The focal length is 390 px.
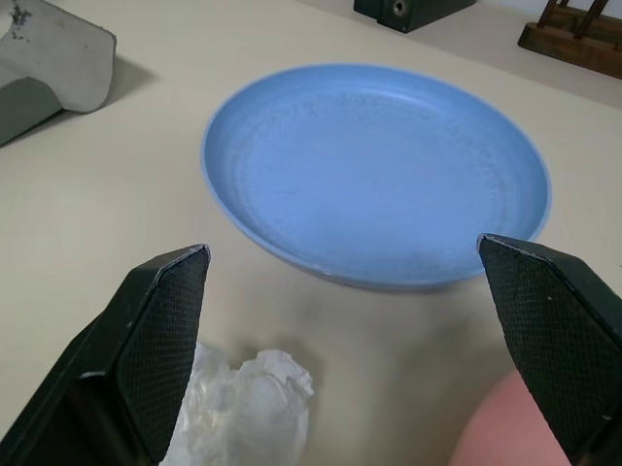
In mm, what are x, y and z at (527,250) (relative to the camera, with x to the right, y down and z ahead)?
(47, 4, 82)

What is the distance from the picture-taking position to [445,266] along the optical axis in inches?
7.39

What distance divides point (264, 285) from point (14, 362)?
4.11 inches

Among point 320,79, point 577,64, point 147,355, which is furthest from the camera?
point 577,64

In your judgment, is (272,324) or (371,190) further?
(371,190)

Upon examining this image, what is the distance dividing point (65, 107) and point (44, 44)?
39 mm

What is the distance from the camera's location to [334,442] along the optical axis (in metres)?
0.139

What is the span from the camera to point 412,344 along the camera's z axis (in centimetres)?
16.6

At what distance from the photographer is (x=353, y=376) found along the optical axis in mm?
155

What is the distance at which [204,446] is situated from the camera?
0.390ft

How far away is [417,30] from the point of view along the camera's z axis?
1.404 feet

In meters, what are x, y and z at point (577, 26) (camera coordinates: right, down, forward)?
(0.293, -0.222, 0.411)

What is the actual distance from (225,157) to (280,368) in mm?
137

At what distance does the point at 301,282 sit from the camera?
18.5 centimetres

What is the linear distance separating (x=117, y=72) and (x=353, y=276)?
26.4 cm

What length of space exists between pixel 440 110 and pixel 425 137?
2.7 cm

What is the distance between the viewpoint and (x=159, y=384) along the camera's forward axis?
70mm

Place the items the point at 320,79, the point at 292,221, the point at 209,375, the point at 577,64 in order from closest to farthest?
the point at 209,375
the point at 292,221
the point at 320,79
the point at 577,64

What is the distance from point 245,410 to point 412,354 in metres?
0.077

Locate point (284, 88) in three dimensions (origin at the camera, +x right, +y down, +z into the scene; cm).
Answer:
(-1.6, -10.2, 27.3)

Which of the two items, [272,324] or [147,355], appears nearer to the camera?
[147,355]

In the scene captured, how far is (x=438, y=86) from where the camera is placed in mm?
277

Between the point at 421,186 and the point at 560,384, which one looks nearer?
the point at 560,384
